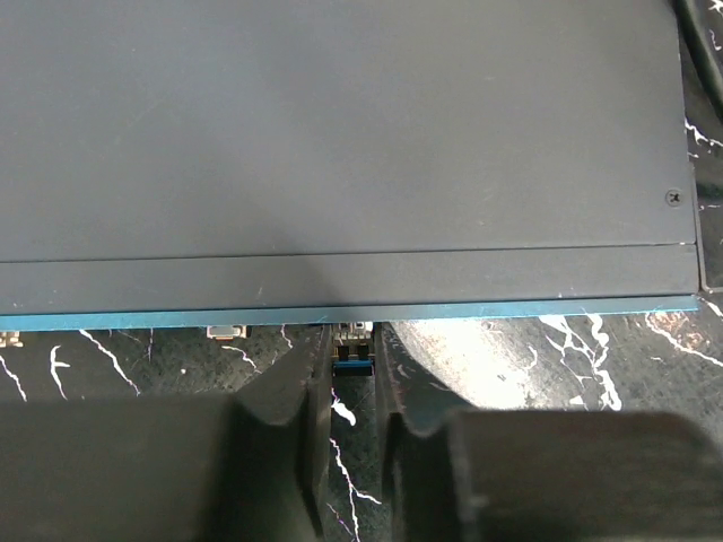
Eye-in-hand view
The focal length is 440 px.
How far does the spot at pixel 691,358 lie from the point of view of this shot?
Looks like 17.4 cm.

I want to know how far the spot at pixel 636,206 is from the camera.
Roughly 13.4 cm.

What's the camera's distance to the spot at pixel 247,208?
I'd say 13.3 cm.

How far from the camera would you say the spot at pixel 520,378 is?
Around 17.2 cm.

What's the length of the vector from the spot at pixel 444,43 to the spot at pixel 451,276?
roughly 7.4 cm

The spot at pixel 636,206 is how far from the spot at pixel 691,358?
Approximately 8.2 cm.

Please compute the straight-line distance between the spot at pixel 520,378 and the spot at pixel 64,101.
It comes to 18.4 cm.

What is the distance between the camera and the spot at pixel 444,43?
It's 13.8 cm away.

